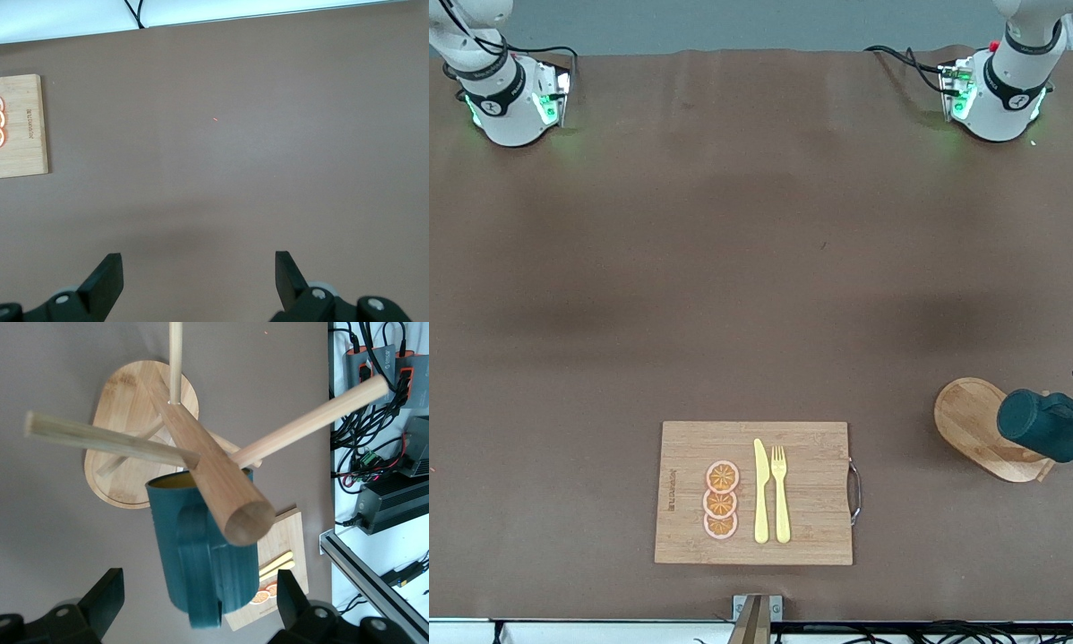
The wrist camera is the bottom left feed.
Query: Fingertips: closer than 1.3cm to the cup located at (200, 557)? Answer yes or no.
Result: No.
